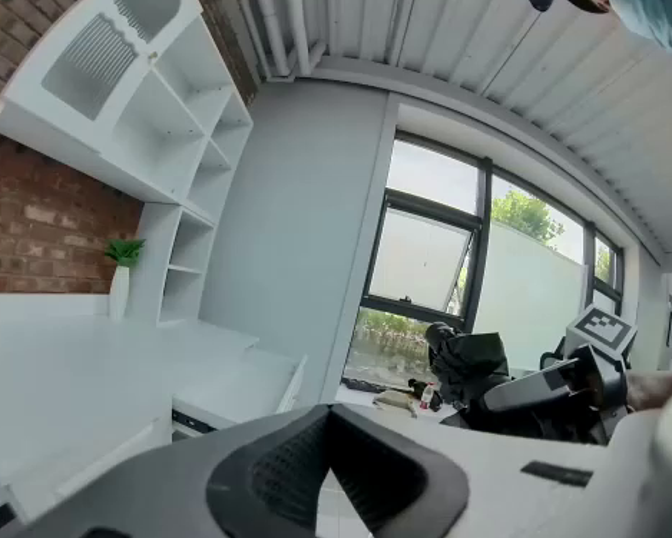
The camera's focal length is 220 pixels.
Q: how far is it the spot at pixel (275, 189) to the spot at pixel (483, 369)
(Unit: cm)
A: approximately 150.1 centimetres
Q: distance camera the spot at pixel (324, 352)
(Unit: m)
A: approximately 1.309 metres
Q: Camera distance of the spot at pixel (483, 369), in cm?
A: approximately 20.5 centimetres
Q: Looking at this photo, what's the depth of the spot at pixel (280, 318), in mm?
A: approximately 1320 millimetres
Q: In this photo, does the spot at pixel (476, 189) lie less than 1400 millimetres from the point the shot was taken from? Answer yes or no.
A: no
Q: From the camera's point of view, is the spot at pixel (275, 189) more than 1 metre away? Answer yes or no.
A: yes
